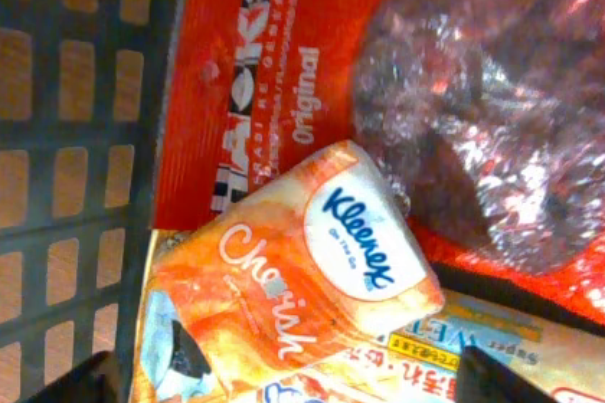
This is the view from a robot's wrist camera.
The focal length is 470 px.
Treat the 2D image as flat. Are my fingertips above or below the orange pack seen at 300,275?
below
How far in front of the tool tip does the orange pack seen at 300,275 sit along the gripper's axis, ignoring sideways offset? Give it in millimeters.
44
